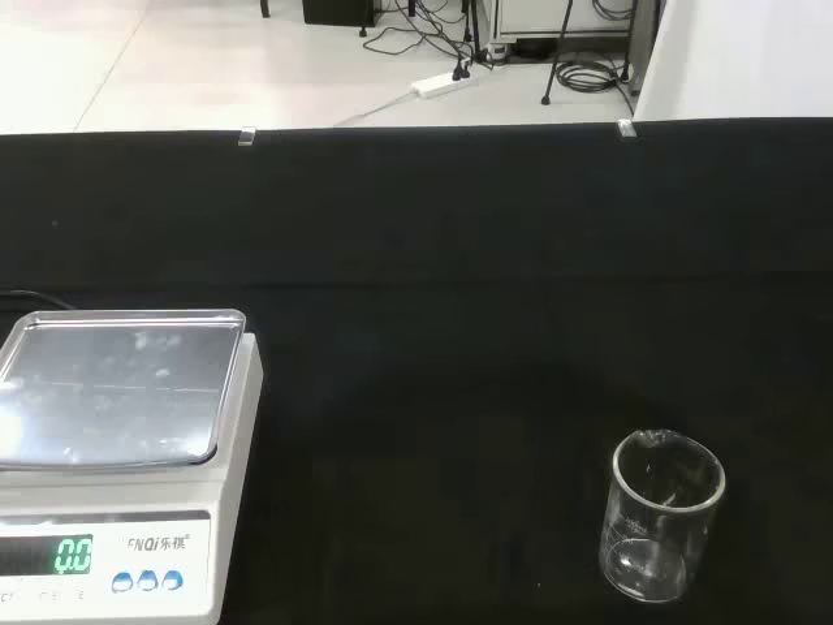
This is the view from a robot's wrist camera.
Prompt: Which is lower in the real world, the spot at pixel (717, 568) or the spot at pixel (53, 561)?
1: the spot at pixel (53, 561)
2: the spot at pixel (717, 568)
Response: 2: the spot at pixel (717, 568)

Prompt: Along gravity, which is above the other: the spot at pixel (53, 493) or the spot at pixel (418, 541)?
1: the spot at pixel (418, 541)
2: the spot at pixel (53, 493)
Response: 2: the spot at pixel (53, 493)

